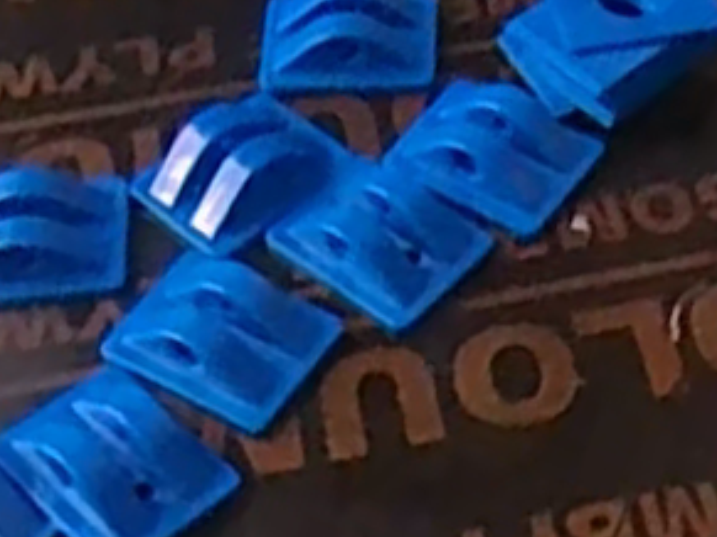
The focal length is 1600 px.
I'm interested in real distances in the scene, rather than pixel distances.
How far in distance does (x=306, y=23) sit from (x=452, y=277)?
0.09m

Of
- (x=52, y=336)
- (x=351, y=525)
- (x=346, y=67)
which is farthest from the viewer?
(x=346, y=67)

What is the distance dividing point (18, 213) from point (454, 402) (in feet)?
0.38

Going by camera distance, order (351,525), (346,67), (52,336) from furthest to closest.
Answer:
(346,67), (52,336), (351,525)

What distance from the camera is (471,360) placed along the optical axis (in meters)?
0.35

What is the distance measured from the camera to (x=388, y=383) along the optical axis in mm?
352

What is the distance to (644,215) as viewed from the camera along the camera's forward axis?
375 millimetres

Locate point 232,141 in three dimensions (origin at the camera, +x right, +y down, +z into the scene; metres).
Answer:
(-0.030, -0.030, 0.386)

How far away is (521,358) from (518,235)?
3.5 centimetres

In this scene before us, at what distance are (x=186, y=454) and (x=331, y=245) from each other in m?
0.06

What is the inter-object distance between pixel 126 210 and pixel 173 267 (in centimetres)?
2.5

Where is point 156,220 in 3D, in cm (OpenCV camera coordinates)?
(-4.7, -1.1, 38.3)

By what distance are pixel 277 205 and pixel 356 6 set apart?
0.222 ft

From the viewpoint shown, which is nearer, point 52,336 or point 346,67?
point 52,336

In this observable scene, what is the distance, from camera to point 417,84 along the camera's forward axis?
40.8cm

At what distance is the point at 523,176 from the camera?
1.245 feet

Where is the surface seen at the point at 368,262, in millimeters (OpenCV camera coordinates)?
(2, -1, 368)

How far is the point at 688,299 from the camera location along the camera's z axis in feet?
1.18

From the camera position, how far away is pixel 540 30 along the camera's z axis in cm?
39.4

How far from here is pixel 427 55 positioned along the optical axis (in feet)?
1.35

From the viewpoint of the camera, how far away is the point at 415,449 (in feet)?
1.12
